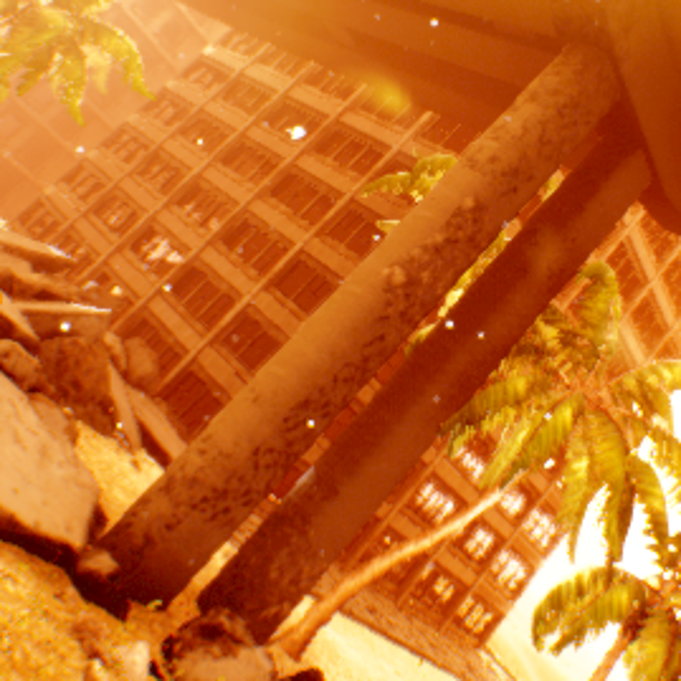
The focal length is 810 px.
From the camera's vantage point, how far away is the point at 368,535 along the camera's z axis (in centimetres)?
3791

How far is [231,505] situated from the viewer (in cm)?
1560

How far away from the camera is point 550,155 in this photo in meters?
16.0

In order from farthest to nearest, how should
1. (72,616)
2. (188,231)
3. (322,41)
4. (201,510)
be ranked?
(188,231) > (322,41) > (201,510) > (72,616)

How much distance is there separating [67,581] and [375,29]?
21.0m

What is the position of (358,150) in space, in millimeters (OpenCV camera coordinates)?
(963, -9634, 40089)

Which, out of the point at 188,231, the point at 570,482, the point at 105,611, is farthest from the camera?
the point at 188,231

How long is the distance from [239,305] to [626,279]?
2016 centimetres

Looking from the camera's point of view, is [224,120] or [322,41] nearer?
[322,41]

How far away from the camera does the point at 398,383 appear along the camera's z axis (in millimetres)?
17672

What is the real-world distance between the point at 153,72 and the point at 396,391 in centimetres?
4941

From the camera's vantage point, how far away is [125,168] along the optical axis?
151 ft

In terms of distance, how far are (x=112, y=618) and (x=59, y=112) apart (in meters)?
51.4

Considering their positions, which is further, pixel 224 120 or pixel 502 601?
pixel 502 601

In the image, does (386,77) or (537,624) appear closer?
(537,624)

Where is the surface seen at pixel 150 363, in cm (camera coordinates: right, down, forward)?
(-573, 45, 2753)

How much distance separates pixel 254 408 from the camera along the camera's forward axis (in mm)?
15341

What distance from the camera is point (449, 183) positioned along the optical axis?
15.8 metres

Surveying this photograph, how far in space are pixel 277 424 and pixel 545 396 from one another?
23.0 feet

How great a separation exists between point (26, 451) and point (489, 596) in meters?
36.8

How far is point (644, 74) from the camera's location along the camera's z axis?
16.2 meters

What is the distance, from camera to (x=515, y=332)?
711 inches

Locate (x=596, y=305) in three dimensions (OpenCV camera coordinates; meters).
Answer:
(5.82, -0.82, 17.81)
